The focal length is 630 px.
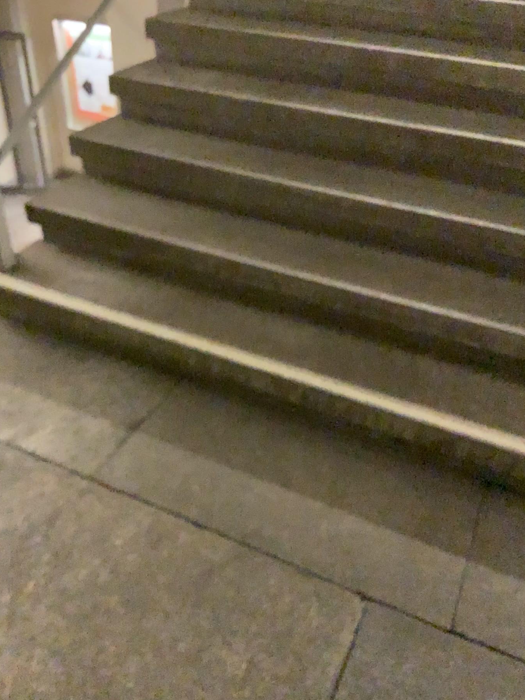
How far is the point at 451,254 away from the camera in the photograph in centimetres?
201

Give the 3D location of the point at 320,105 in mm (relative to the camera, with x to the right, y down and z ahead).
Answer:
(214, -898, 2294)

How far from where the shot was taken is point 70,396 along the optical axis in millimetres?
1945

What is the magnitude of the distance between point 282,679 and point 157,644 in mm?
271

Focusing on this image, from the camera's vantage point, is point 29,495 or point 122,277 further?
point 122,277

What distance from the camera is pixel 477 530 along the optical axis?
5.24ft

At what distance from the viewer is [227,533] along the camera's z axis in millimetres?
1565

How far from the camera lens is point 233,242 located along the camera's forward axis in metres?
2.12

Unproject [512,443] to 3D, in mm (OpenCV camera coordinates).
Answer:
(650, 242, 1637)

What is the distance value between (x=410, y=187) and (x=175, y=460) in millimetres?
1207

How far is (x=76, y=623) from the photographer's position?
136 centimetres

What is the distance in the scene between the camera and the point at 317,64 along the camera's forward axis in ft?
7.97

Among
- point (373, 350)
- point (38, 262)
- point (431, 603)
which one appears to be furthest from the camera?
point (38, 262)

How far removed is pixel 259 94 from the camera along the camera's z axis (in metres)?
2.40

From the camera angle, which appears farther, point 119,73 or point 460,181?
point 119,73

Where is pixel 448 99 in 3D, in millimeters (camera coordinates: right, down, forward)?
(676, -908, 2267)

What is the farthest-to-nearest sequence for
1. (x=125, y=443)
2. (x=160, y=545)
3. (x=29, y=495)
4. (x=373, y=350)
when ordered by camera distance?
1. (x=373, y=350)
2. (x=125, y=443)
3. (x=29, y=495)
4. (x=160, y=545)

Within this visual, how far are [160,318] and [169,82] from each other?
1088mm

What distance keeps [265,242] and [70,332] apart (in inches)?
29.1

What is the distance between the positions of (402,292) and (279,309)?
405 mm

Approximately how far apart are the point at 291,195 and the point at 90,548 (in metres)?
1.28

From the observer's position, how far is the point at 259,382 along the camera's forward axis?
1872 millimetres

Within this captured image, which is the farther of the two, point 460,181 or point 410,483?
point 460,181
